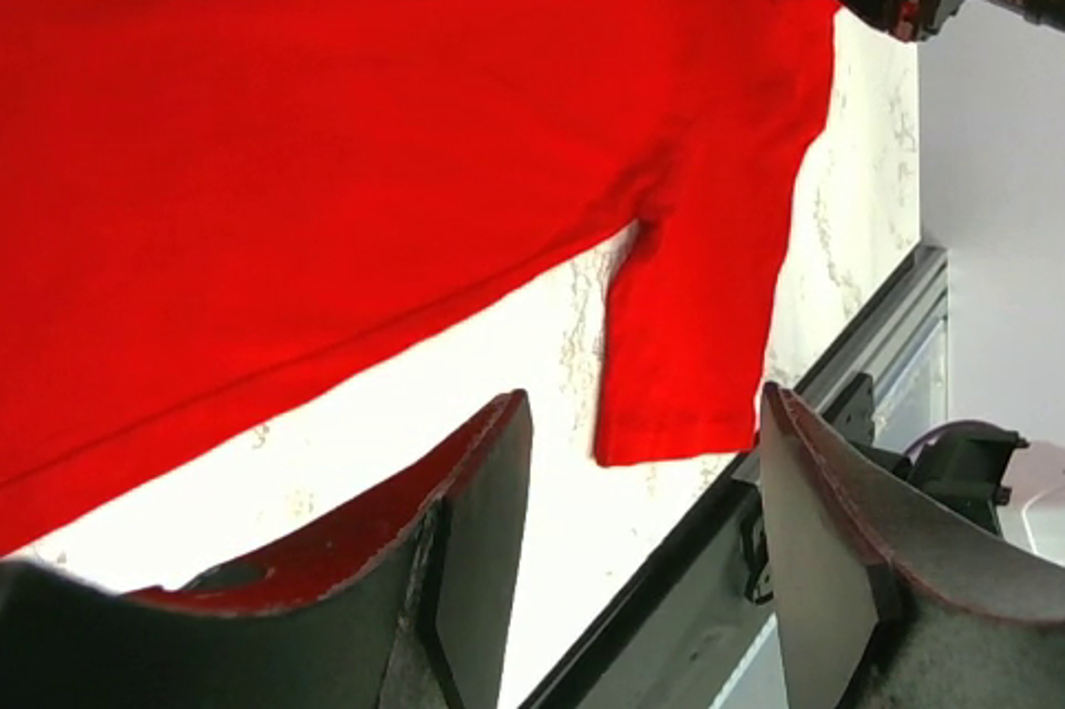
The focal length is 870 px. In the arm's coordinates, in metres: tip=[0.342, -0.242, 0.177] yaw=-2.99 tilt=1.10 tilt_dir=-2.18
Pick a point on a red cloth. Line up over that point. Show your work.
Red cloth: pixel (314, 47)
Where the gripper would land: (180, 299)
Error right in the picture ≈ 0.048 m
Error up in the picture ≈ 0.074 m
Picture right, in the arm's axes = (cos(yaw), sin(yaw)) = (cos(-2.99), sin(-2.99)) = (-0.989, -0.151)
Picture up, in the arm's axes = (-sin(yaw), cos(yaw)) = (0.151, -0.989)
Move = error right × picture right + error up × picture up = 0.048 × (-0.989, -0.151) + 0.074 × (0.151, -0.989) = (-0.036, -0.080) m
Target = tip + move = (0.342, -0.242) + (-0.036, -0.080) = (0.306, -0.322) m
Length of the move = √((-0.036)² + (-0.080)²) = 0.088 m
Lined up to begin with (within 0.02 m)? 0.088 ≥ 0.02, so no
